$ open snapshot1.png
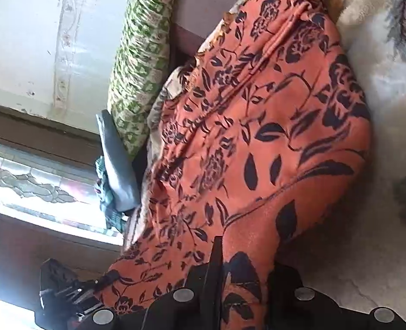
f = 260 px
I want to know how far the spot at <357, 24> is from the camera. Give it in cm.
17.0
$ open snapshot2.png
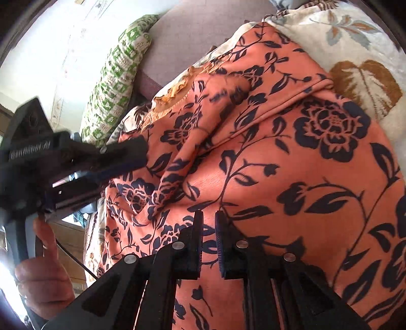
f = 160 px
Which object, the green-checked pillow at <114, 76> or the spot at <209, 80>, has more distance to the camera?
green-checked pillow at <114, 76>
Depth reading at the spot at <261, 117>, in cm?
14.1
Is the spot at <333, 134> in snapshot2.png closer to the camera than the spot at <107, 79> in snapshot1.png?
yes
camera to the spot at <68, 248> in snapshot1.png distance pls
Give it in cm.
109.7
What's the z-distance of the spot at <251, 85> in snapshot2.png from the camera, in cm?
16.3
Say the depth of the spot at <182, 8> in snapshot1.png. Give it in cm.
61.3
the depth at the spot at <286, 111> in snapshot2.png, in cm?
13.1
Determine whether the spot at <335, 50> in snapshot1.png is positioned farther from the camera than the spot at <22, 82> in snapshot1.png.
no
